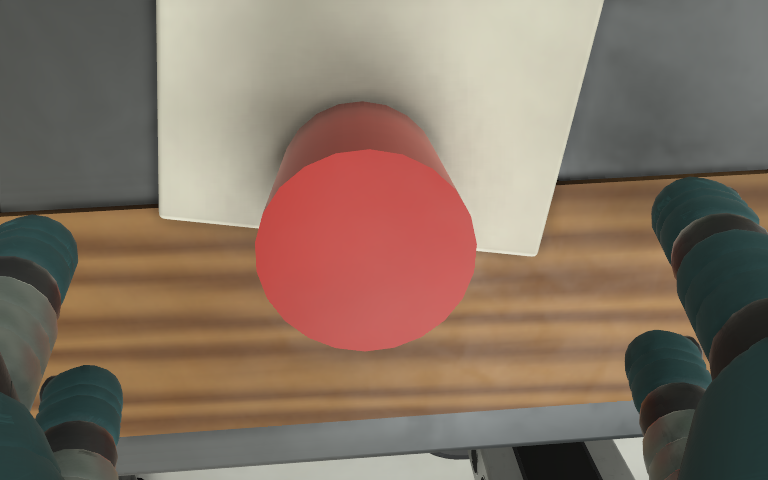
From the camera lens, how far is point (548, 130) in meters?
0.288

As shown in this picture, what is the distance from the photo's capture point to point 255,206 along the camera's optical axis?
0.295m

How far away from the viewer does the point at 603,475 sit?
33.39 inches

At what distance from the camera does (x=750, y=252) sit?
0.086 meters

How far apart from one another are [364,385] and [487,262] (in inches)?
4.24

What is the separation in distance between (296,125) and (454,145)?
7.8 centimetres

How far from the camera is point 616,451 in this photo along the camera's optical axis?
888 mm

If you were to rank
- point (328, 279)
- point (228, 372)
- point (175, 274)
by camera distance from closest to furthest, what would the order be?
point (328, 279) → point (175, 274) → point (228, 372)

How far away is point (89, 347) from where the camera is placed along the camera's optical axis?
1.088 ft

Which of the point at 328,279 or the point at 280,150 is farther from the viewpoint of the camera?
the point at 280,150

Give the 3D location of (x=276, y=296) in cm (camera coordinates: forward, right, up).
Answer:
(21.4, -4.0, -2.1)

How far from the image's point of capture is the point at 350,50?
0.878ft

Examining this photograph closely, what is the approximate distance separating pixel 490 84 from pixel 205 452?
28.8cm

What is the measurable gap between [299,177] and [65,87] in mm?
154

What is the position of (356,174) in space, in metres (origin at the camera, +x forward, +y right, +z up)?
(0.198, -0.009, 0.022)

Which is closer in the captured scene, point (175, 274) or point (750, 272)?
point (750, 272)

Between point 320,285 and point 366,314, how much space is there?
2.1 cm

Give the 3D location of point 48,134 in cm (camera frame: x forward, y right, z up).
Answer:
(28.5, -16.4, 5.1)

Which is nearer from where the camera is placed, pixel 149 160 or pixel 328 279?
pixel 328 279

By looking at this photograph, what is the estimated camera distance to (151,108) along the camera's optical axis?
28.2cm

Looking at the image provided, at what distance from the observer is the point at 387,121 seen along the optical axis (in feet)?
0.797

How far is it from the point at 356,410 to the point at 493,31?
233 millimetres

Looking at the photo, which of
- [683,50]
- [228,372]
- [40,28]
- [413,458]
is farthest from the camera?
[413,458]
